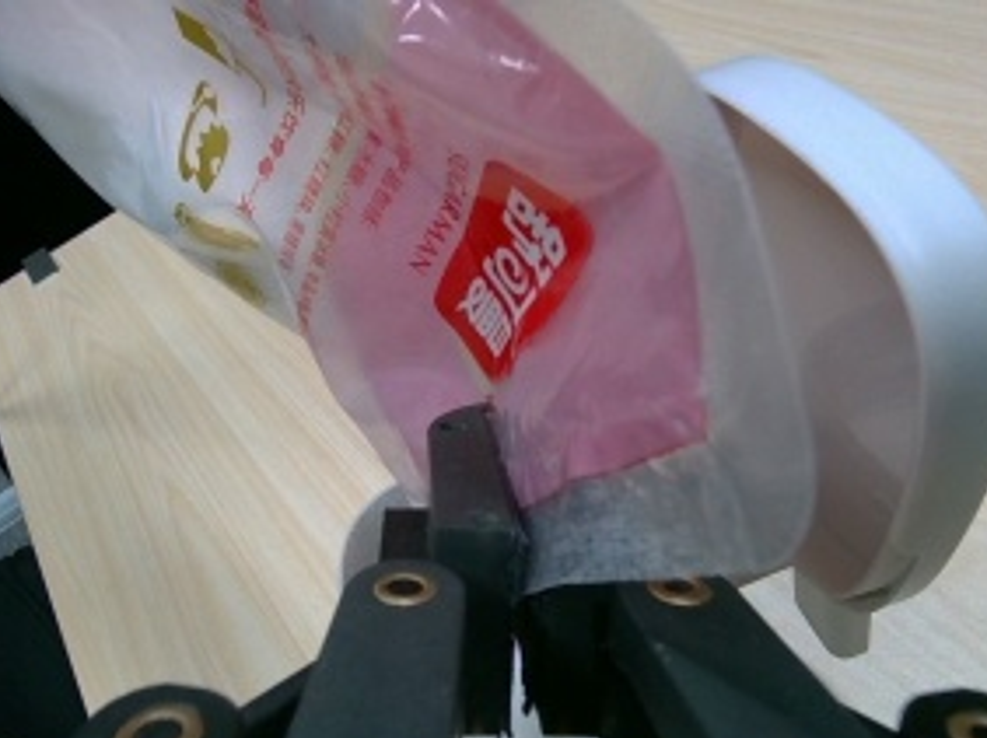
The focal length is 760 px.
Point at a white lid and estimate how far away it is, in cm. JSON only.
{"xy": [901, 351], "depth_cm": 8.3}
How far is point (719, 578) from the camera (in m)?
0.077
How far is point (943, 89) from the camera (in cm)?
36.9
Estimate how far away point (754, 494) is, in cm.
7.4
